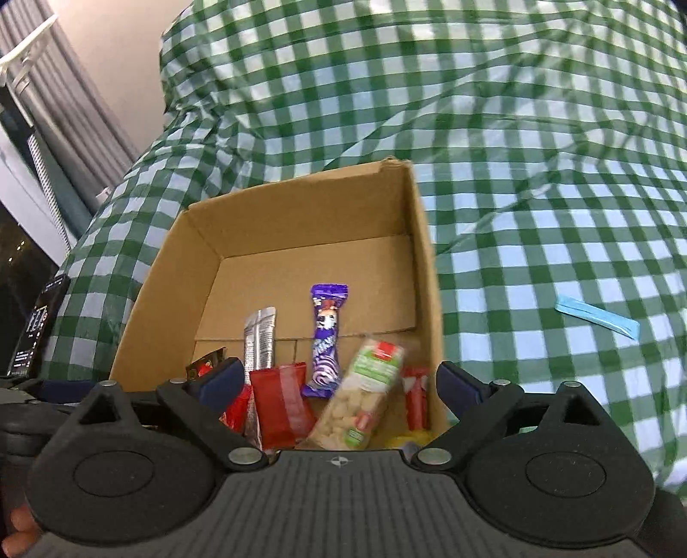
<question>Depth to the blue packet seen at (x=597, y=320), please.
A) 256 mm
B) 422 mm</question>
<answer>A</answer>
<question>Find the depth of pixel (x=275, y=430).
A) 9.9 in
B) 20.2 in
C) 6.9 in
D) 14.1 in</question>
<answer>A</answer>
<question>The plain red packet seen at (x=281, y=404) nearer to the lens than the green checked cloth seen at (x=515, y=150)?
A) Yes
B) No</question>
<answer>A</answer>
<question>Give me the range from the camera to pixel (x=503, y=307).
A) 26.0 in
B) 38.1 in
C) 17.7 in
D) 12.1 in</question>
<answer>D</answer>
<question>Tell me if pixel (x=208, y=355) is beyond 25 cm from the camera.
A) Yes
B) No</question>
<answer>A</answer>
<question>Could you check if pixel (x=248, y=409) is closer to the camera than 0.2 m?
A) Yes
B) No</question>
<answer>B</answer>
